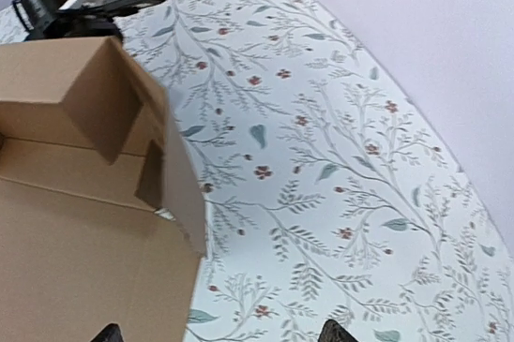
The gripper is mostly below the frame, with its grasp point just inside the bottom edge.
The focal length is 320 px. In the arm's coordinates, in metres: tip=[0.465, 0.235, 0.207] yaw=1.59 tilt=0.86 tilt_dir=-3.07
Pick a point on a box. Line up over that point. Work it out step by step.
Box: pixel (56, 249)
Spot straight below the gripper: (234, 322)
Offset right in the image ≈ -0.192 m
Offset up in the image ≈ 0.071 m
Image right, in the arm's axes = (cos(yaw), sin(yaw)) = (cos(1.59), sin(1.59)) = (-0.019, 1.000)
Image up, in the arm's axes = (-sin(yaw), cos(yaw)) = (-1.000, -0.019)
Move = offset right · image right + offset up · image up = -0.192 · (-0.019, 1.000) + 0.071 · (-1.000, -0.019) = (-0.067, -0.193) m
New position = tip + move = (0.465, 0.235) + (-0.067, -0.193) = (0.398, 0.042) m
Length of the move = √((-0.067)² + (-0.193)²) = 0.204 m
Lined up to begin with (within 0.02 m)? 0.204 ≥ 0.02, so no
